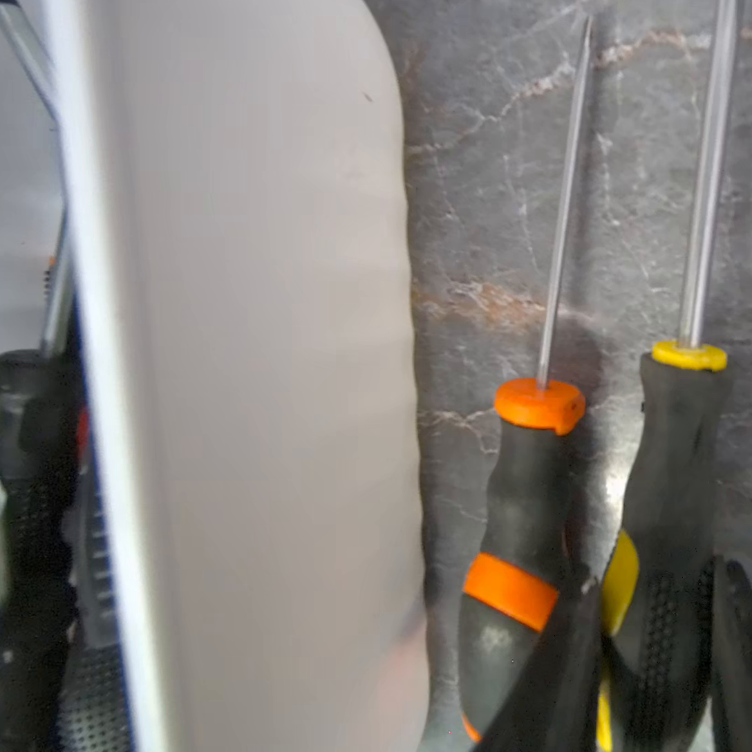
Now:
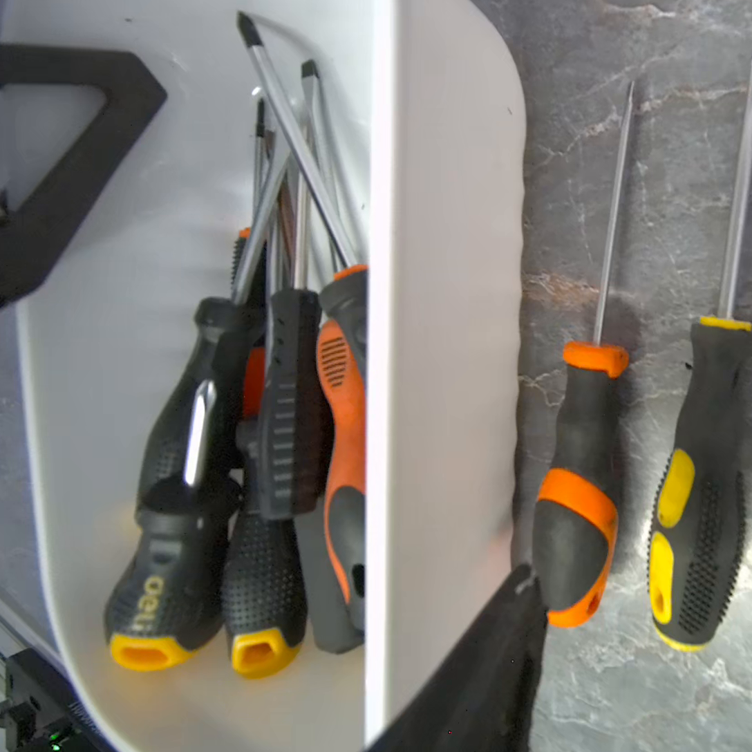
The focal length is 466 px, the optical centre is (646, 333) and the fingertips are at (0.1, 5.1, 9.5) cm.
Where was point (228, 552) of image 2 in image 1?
[63, 677]
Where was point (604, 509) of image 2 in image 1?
[548, 609]
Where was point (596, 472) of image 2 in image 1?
[539, 560]
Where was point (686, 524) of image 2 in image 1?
[628, 634]
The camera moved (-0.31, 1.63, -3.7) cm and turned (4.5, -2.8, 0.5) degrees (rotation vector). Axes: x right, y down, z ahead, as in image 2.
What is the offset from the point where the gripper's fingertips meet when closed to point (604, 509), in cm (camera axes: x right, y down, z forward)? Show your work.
Match in image 1: (548, 609)
Lens distortion: small
Corrected for the turn = (548, 609) rotated by (-4.5, 2.8, -0.5) degrees = (570, 659)
Parallax in y = 659 - 509 = 150 px
Pixels from centre = 659 - 333 = 326 px
Depth = (focal length * move down - pixels from centre * move ahead) / parallax = (466 * 1.63 - 326 * (-3.7)) / 150 = (759.58 - (-1206.2)) / 150 = 1965.78 / 150 = 13.1 cm
Right of the camera ~ -1.2 cm
Down from the camera ~ 4.6 cm
Offset = (right, down, depth) - fingertips = (-1.2, 4.6, 13.1) - (0.1, 5.1, 9.5) = (-1.3, -0.5, 3.6) cm
Between the fingers? no
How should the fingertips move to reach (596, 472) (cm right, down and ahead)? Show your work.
Match in image 1: (539, 560)
Lens distortion: small
Corrected for the turn = (539, 560) rotated by (-4.5, 2.8, -0.5) degrees = (561, 605)
Parallax in y = 605 - 472 = 133 px
Pixels from centre = 605 - 333 = 272 px
Depth = (focal length * move down - pixels from centre * move ahead) / parallax = (466 * 1.63 - 272 * (-3.7)) / 133 = (759.58 - (-1006.4)) / 133 = 1765.98 / 133 = 13.3 cm
Right of the camera ~ -1.4 cm
Down from the camera ~ 3.7 cm
Offset = (right, down, depth) - fingertips = (-1.4, 3.7, 13.3) - (0.1, 5.1, 9.5) = (-1.5, -1.4, 3.8) cm
Between the fingers? no
